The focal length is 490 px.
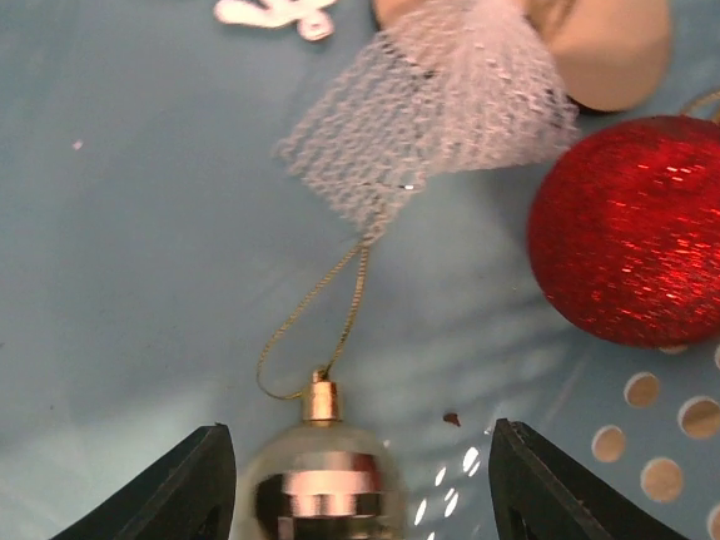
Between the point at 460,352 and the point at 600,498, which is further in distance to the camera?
the point at 460,352

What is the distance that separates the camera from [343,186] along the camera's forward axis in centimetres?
12.2

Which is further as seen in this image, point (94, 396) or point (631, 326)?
point (94, 396)

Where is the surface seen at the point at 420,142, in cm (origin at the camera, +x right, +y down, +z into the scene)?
(1.5, -3.1, 12.1)

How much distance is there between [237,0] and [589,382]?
0.438 ft

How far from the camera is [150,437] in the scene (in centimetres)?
12.0

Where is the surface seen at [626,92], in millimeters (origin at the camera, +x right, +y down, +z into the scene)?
(68, -45, 124)

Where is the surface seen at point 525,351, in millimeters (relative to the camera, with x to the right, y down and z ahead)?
(45, 22, 134)

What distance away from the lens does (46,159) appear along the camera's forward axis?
112 millimetres

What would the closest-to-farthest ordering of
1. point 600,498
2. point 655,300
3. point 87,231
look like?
point 600,498
point 655,300
point 87,231

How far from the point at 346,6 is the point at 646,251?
87 mm

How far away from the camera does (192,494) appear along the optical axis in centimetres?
7.6

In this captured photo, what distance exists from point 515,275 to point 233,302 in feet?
0.242

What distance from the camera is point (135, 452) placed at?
4.73 inches

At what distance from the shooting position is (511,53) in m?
0.112

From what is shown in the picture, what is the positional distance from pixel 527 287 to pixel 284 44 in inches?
3.44

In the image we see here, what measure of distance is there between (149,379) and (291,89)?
78mm

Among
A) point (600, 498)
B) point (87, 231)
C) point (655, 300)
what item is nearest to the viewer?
point (600, 498)

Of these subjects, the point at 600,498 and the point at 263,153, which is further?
the point at 263,153

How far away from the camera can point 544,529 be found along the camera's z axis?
0.241 feet

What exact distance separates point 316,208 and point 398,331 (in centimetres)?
3.8

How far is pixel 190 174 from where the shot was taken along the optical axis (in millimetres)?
117

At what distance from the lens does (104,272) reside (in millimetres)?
116
